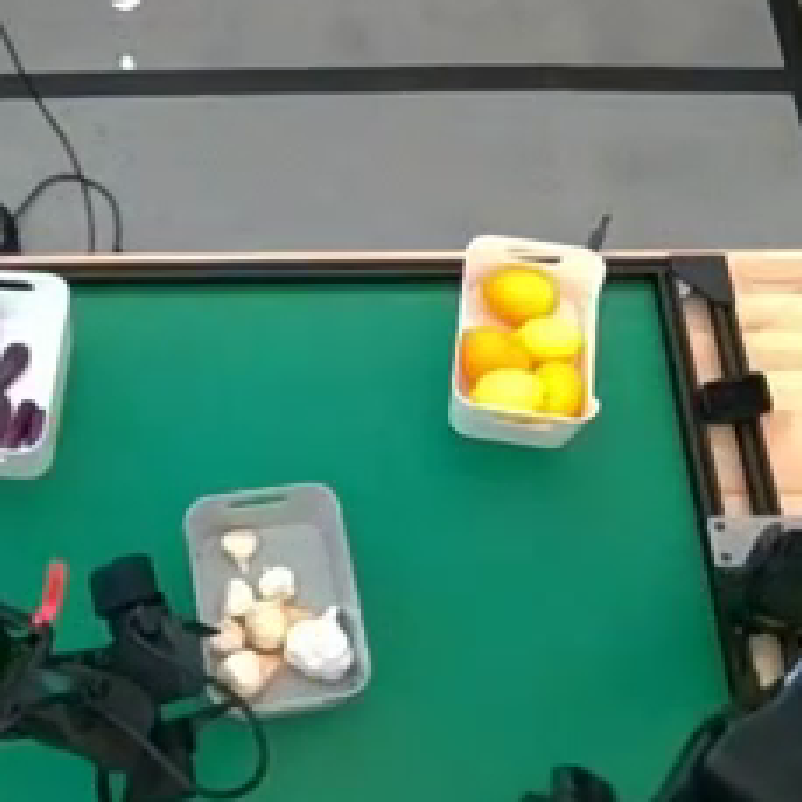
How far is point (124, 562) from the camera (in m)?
0.855
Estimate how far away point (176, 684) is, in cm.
77.7
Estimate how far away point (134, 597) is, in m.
0.847
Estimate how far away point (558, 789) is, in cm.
87.1
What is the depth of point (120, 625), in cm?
86.2
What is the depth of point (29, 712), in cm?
73.2
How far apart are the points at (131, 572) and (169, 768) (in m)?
0.147
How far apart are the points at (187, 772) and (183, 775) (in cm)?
0.4
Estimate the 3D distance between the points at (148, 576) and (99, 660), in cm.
8.2
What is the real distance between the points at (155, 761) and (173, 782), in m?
0.020
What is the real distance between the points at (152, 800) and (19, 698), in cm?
14.9
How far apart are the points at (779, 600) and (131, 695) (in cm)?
54.5
